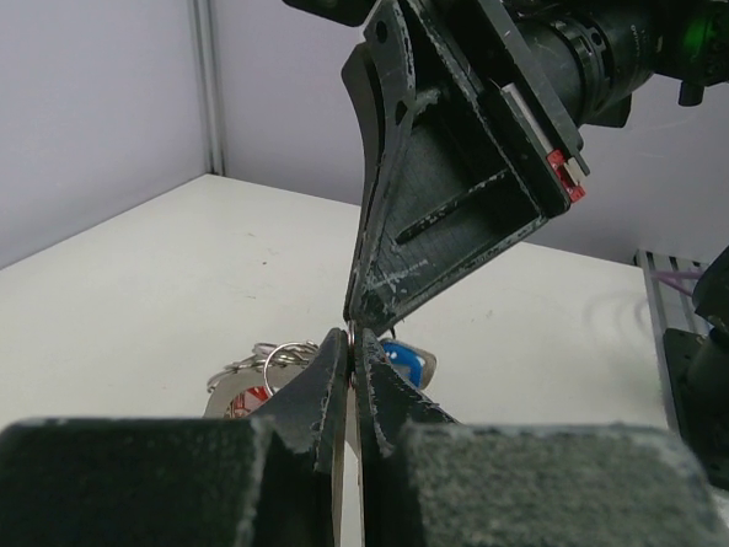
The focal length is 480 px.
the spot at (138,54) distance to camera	0.686m
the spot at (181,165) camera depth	0.815m
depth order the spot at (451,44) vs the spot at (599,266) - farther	The spot at (599,266)
